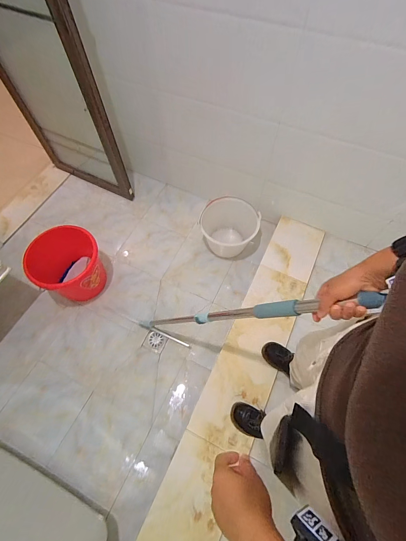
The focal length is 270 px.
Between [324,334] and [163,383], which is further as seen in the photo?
[163,383]

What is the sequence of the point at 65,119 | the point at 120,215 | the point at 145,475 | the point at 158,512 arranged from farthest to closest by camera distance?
the point at 120,215, the point at 65,119, the point at 145,475, the point at 158,512

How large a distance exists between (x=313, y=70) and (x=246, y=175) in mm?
495

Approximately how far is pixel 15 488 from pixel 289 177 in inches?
63.25

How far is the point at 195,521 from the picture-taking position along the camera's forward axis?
92.4cm

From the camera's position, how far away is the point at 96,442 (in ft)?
3.492

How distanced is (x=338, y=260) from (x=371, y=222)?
22.0 centimetres

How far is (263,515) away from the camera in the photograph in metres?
0.307

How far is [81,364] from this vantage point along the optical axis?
1.200 meters

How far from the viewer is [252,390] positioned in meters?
1.090

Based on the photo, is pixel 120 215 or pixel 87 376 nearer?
pixel 87 376

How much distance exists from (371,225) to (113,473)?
4.994 feet

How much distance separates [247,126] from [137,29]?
1.942 ft

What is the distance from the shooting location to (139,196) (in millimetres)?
1678

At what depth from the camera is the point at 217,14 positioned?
34.26 inches

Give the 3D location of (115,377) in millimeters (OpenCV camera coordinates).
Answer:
(-386, 474, 1184)

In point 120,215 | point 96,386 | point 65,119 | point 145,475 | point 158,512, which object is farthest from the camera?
point 120,215

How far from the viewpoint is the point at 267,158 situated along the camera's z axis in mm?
1227

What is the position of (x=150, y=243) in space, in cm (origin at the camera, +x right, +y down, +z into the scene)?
(-29.0, -14.8, 149.0)

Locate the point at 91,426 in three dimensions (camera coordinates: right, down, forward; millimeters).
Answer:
(-451, 634, 1092)

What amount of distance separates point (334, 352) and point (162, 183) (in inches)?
62.14

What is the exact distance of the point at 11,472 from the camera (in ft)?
3.136

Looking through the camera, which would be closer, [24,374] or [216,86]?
[216,86]
